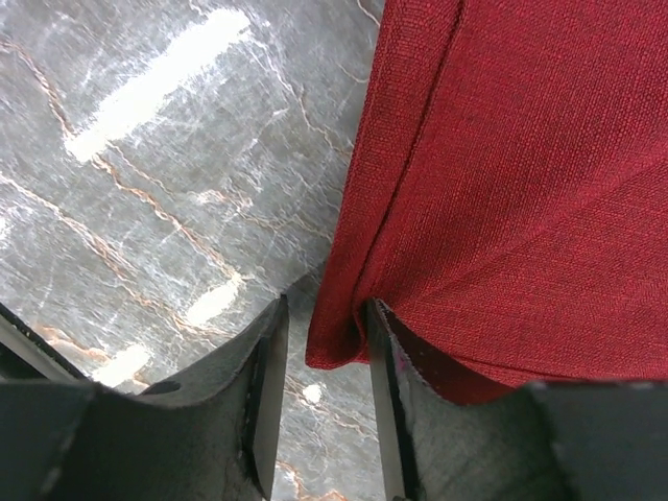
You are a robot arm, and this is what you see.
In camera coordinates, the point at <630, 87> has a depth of 5 in.
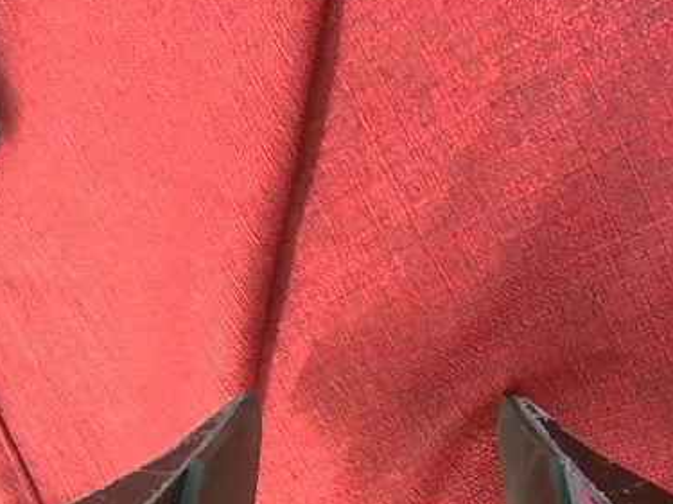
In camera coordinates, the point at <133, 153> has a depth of 7 in.
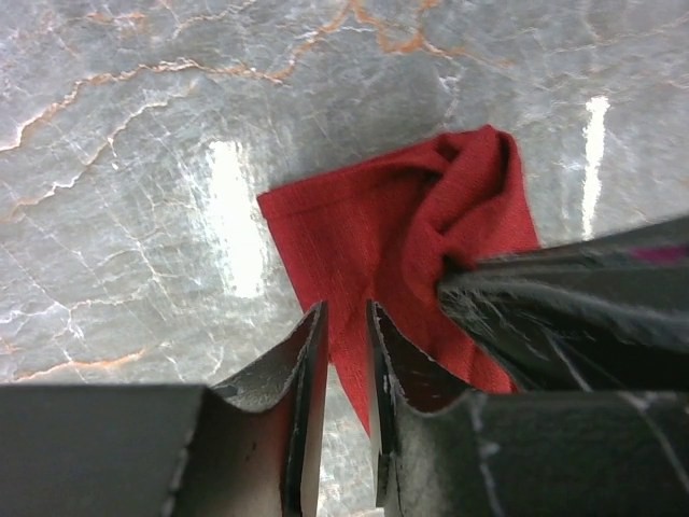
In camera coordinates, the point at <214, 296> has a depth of 7 in.
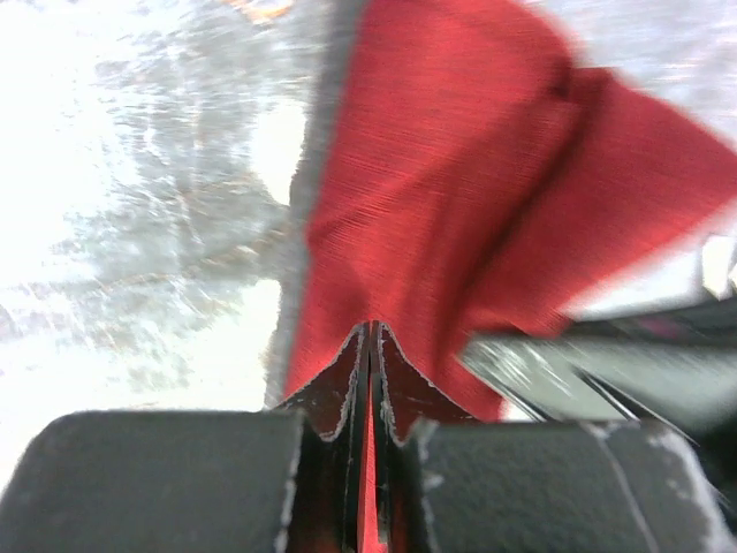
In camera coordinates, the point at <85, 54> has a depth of 4 in.
